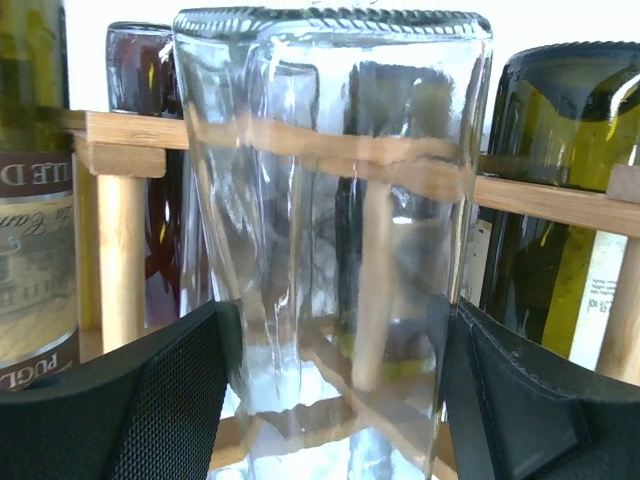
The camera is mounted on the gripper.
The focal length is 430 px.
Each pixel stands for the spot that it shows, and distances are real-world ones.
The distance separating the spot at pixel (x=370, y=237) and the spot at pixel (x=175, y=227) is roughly 225 millimetres.
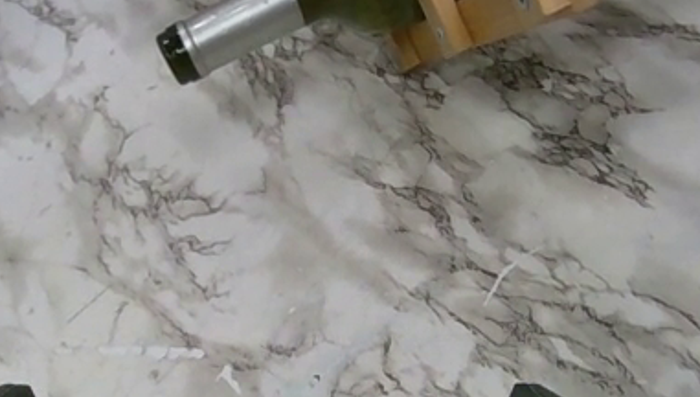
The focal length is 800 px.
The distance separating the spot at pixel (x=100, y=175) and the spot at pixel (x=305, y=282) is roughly 161 millimetres.
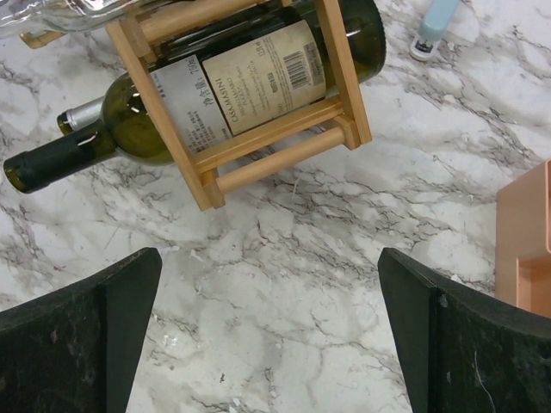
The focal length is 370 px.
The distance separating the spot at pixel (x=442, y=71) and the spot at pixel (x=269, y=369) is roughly 392 millimetres.
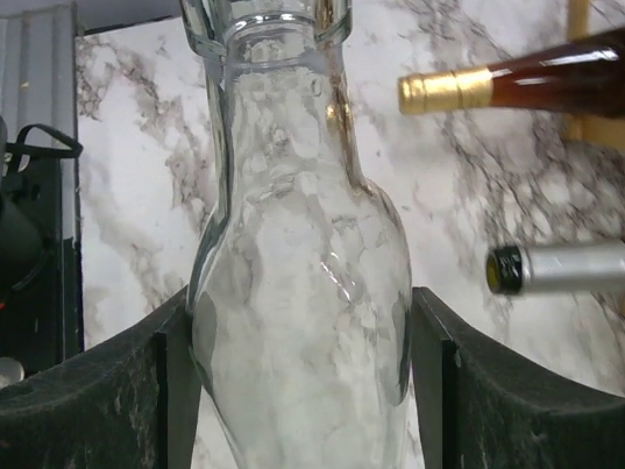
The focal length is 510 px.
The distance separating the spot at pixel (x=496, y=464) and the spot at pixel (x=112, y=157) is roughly 411 millimetres.
